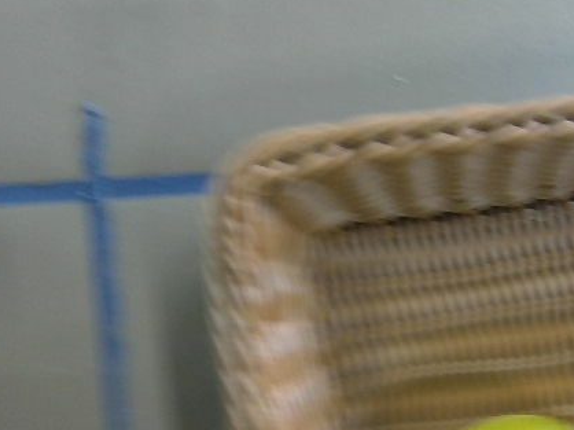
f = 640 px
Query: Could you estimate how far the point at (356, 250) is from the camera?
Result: 28.3 cm.
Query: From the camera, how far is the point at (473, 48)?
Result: 30.0 cm.
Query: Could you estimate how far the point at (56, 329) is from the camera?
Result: 29.0 cm.
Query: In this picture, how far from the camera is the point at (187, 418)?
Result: 28.4 cm.
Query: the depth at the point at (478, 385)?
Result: 28.0 cm.
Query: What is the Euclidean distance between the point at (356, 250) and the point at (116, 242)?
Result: 10.7 cm.
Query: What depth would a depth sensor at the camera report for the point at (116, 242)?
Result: 29.2 cm.
